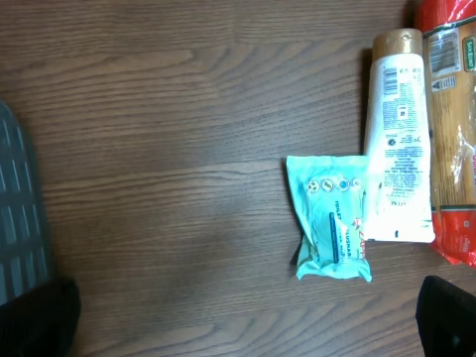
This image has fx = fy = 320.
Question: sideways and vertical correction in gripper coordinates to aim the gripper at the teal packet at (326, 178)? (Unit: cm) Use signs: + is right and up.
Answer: [8.5, -7.1]

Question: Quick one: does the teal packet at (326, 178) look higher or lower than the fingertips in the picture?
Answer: higher

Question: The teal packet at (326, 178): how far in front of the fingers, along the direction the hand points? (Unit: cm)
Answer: 22.4

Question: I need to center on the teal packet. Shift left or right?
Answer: right

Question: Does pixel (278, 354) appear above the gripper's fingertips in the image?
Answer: no

